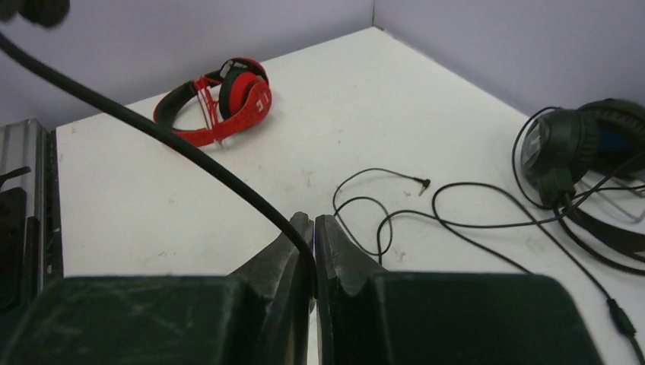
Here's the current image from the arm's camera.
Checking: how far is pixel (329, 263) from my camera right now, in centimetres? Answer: Roughly 8.9 cm.
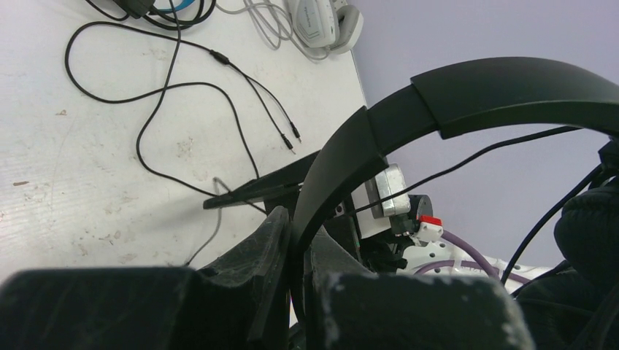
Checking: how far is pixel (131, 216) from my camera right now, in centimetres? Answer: Roughly 41.1 cm.
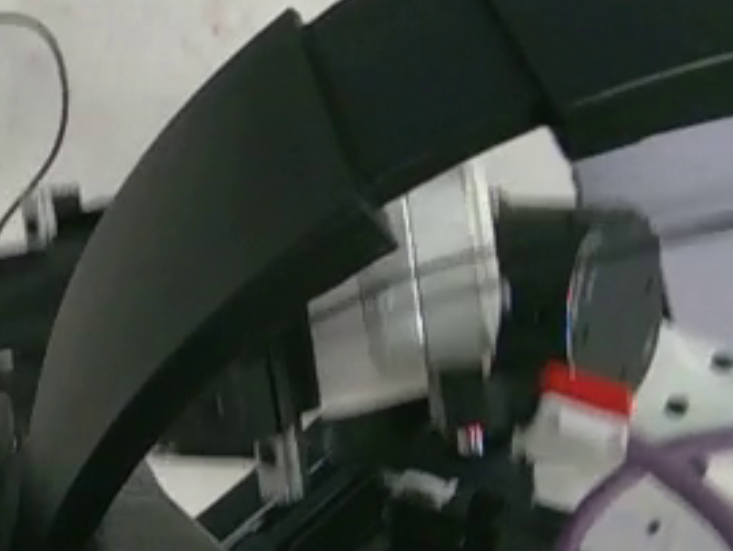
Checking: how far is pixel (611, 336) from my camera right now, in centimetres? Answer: Roughly 33.2 cm.
